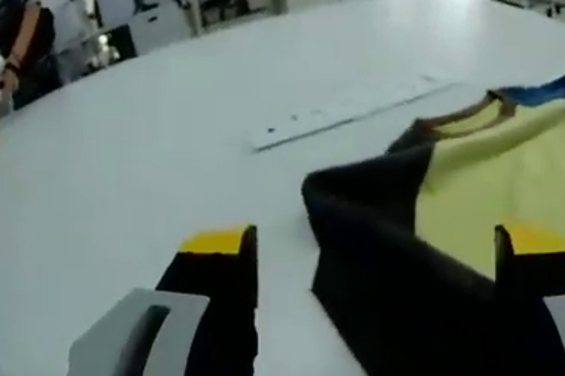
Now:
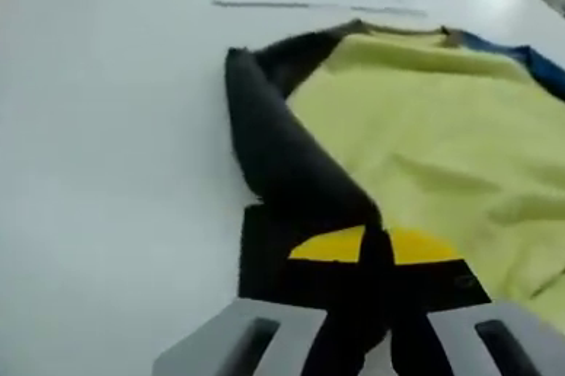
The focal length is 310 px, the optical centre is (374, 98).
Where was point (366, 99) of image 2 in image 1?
[482, 212]
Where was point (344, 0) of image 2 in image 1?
[379, 98]
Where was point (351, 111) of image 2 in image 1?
[479, 231]
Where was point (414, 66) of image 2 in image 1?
[495, 152]
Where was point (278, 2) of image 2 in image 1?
[318, 126]
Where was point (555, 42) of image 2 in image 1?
out of view
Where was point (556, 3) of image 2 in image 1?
out of view
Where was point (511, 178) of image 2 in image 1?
out of view
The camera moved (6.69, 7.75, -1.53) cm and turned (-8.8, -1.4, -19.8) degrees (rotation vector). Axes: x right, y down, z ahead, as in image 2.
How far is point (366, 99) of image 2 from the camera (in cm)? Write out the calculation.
In image 1: (482, 212)
Lens distortion: too large to triangulate
Depth ≈ 24.5 cm
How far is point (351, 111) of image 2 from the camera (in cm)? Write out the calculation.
In image 1: (479, 231)
Lens distortion: too large to triangulate
Depth ≈ 23.0 cm
